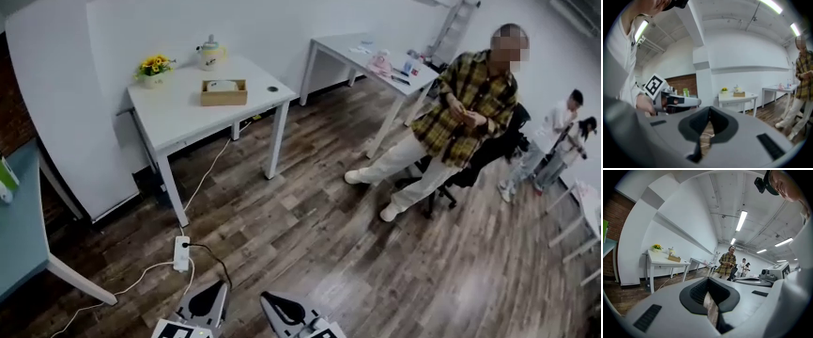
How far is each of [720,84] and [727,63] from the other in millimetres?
602

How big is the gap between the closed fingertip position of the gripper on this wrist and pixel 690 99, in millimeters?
65

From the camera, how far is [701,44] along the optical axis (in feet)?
3.675

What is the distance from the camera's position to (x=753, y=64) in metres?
1.089

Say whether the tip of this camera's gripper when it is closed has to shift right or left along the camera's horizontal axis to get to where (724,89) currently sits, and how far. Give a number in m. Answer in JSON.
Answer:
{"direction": "right", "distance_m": 0.396}

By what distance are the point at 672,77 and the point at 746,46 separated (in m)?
2.750

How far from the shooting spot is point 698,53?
115.7 cm

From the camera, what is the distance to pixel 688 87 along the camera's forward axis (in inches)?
61.10

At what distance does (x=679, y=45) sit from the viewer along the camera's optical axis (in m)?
1.511

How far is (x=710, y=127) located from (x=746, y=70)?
6.300 ft

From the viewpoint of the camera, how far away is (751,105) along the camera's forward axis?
4.112ft

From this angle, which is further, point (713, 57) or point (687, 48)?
point (687, 48)

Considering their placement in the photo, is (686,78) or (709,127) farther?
(686,78)

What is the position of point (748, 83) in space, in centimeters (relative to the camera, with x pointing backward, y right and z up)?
(-126.1, 117.1, -1.0)

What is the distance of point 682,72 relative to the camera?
1.445 meters

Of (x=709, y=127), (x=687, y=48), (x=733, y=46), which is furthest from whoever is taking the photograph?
(x=687, y=48)

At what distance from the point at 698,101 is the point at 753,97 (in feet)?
3.381

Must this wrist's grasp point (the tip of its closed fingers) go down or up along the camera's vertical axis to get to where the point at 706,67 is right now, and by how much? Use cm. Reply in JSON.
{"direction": "up", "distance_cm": 45.5}

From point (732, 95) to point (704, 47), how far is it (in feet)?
4.542

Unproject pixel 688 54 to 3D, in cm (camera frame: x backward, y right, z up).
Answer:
(-143.0, -69.3, 95.6)

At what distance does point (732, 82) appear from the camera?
52.64 inches

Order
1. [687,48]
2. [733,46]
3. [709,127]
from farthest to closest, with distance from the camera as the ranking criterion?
[687,48], [733,46], [709,127]

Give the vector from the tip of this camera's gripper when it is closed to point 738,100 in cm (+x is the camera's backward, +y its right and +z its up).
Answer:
(-66.0, 51.1, -25.1)

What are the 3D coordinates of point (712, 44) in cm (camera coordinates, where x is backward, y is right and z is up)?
(-126.9, 9.9, 116.9)

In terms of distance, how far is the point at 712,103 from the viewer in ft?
4.042

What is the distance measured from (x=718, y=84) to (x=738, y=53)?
3.435ft

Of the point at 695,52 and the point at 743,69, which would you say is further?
the point at 743,69
